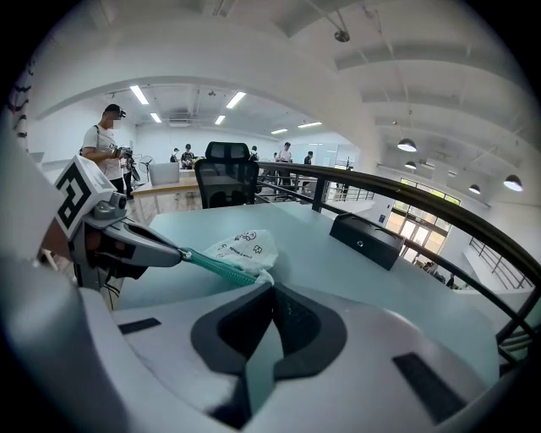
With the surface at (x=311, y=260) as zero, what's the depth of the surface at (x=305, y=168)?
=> 19.4 inches
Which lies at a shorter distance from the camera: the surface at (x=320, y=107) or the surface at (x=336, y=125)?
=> the surface at (x=320, y=107)
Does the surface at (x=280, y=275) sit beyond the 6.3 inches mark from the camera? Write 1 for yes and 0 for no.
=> 1
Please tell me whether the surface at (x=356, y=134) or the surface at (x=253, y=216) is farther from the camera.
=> the surface at (x=356, y=134)
